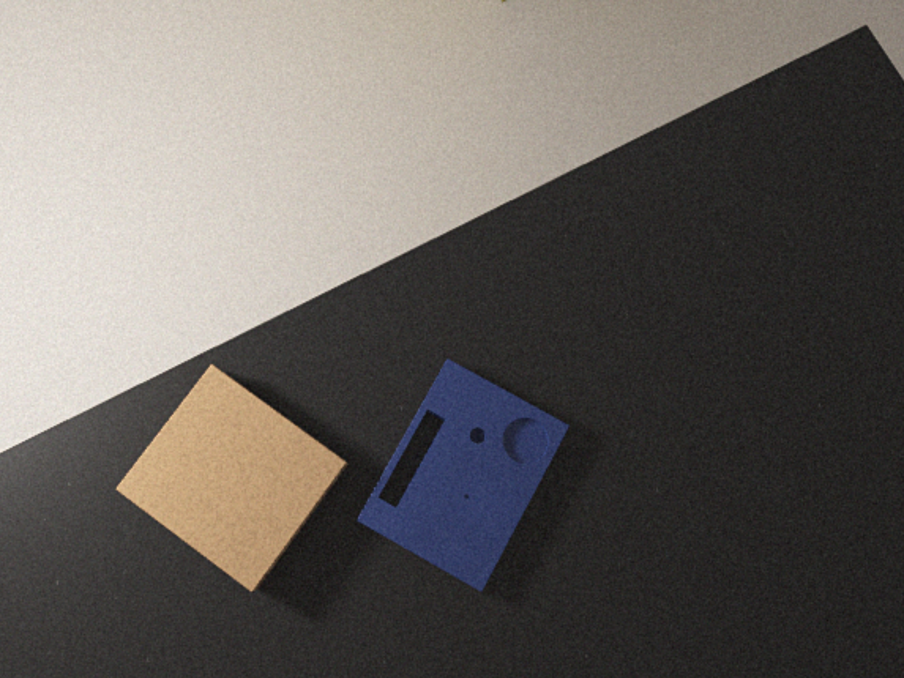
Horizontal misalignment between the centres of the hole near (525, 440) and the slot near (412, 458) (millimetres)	115
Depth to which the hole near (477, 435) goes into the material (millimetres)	12
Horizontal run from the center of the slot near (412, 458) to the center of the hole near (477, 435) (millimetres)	70
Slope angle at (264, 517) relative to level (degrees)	0
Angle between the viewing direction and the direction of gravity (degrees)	13
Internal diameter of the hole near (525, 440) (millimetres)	46
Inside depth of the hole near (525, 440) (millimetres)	6
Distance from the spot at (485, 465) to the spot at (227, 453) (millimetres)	254
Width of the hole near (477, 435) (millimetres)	16
